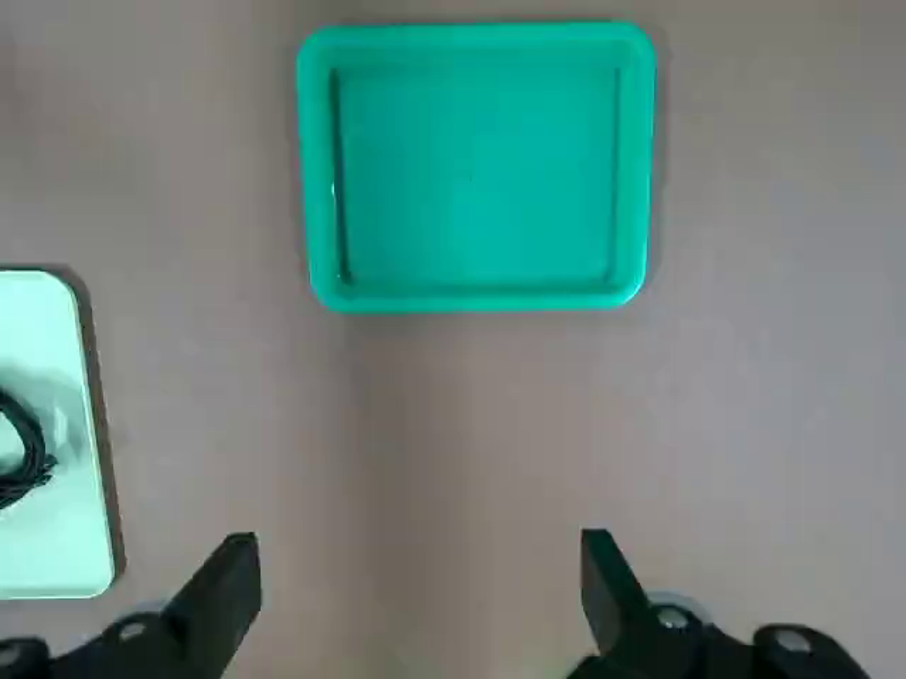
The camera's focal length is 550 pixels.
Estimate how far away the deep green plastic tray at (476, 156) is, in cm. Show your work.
Physical size ≈ 33.2 cm
Edges: (303, 170), (650, 164)
Size in the image = √((650 - 303)² + (170 - 164)²) = 347 px
Distance = focal length × physical size / size in the image = 550 × 33.2 / 347 = 52.6 cm
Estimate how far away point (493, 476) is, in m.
0.611
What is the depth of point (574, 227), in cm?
55.4
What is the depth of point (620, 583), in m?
0.112
